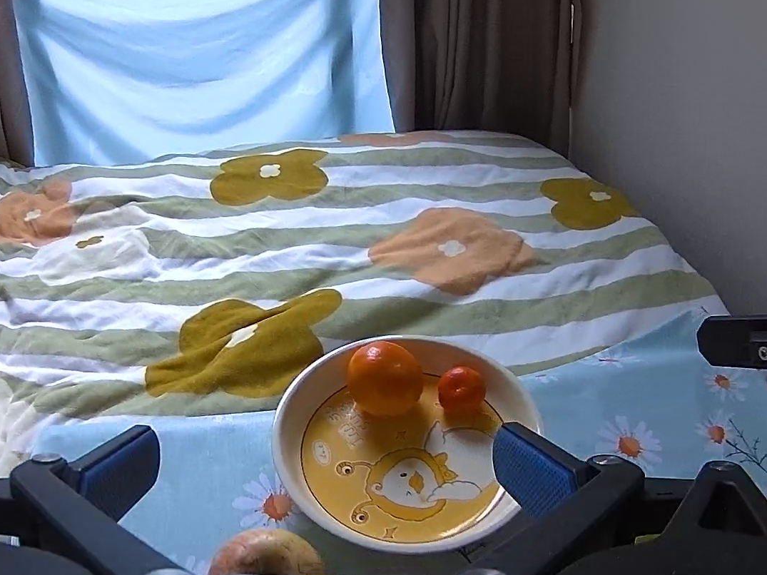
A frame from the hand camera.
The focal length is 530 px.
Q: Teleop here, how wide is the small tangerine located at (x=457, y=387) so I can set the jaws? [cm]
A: 3.8 cm
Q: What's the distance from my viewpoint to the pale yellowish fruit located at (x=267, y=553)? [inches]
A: 10.9 in
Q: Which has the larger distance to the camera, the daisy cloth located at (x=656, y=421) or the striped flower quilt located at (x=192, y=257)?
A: The striped flower quilt
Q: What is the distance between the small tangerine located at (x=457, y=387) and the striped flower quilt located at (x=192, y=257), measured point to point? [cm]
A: 68.6 cm
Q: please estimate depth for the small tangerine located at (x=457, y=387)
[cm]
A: 40.1 cm
